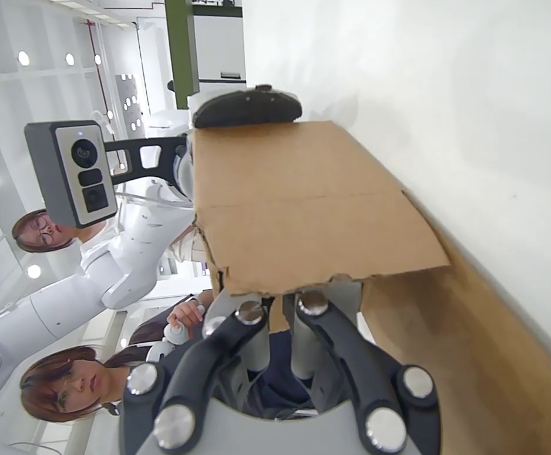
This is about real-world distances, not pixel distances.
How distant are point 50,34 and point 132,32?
1.662 meters

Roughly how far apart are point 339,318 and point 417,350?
54 mm

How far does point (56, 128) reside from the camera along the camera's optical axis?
173mm

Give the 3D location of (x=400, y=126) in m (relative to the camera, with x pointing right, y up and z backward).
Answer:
(0.049, 0.040, -0.107)

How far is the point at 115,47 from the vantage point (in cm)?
629.9

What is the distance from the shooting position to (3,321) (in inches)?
16.72

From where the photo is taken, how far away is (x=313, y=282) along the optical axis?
8.2 centimetres

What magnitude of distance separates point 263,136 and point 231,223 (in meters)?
0.066

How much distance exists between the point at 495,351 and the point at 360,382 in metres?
0.044

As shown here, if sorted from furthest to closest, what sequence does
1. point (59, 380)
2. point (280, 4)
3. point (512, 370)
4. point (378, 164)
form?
point (59, 380) > point (280, 4) > point (378, 164) > point (512, 370)

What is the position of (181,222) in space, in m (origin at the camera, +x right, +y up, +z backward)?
(-0.134, 0.007, -0.400)

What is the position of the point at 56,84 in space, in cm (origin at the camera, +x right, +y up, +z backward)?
(-429.1, 278.7, -543.1)

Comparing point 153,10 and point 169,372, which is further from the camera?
point 153,10

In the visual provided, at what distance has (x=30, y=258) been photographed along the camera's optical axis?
487.3 cm

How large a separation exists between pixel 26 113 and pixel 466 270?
6.643m

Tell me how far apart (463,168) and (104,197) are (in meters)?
0.222

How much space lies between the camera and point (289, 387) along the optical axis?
26.99 inches

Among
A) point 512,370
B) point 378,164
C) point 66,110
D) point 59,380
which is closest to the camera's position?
point 512,370

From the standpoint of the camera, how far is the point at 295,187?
112mm

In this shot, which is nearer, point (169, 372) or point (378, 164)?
point (169, 372)

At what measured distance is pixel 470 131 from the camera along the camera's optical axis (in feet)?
0.242

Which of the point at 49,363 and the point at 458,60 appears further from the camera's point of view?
the point at 49,363

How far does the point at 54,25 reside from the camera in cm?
523.6
